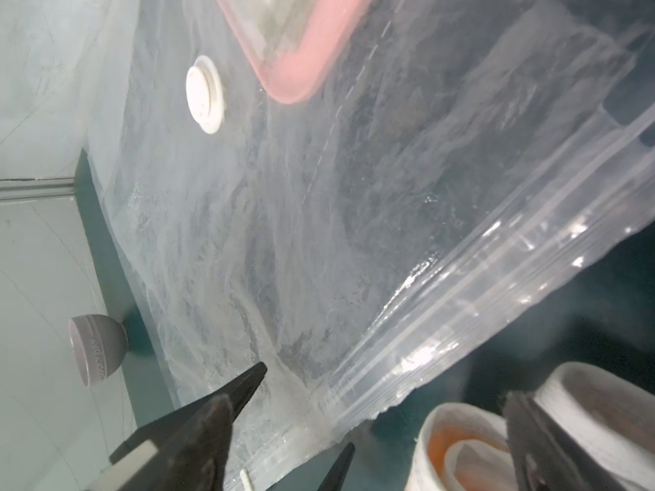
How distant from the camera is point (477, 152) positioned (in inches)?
5.21

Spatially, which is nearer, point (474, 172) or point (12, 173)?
point (474, 172)

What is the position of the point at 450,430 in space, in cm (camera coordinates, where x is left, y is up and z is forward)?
(-5.0, -6.9, 13.1)

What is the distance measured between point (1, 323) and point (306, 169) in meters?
0.731

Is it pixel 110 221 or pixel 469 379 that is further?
pixel 110 221

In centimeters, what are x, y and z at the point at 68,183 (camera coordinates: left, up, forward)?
(53.7, 12.3, 73.6)

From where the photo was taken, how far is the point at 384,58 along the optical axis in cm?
15.6

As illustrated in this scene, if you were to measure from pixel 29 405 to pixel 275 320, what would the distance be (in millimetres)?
642

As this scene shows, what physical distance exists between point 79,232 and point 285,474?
0.693 metres

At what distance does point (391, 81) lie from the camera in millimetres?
156

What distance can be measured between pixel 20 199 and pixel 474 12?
86.6 cm

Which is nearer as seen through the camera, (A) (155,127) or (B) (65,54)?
(A) (155,127)

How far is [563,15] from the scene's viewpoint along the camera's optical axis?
0.104m

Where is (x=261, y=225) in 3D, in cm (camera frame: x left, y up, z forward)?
(4.9, 1.5, 25.8)

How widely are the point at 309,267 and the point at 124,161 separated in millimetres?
388

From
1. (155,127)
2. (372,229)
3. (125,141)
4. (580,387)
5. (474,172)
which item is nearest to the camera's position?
(580,387)

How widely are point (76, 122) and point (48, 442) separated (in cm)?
53.0

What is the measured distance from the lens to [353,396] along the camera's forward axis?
0.703 ft

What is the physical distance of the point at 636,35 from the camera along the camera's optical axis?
0.093m

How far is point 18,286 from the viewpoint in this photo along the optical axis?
0.668 m

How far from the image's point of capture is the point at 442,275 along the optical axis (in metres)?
0.155

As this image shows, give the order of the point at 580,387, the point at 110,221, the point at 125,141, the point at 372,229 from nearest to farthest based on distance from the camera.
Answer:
1. the point at 580,387
2. the point at 372,229
3. the point at 125,141
4. the point at 110,221

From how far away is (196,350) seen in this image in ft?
1.309
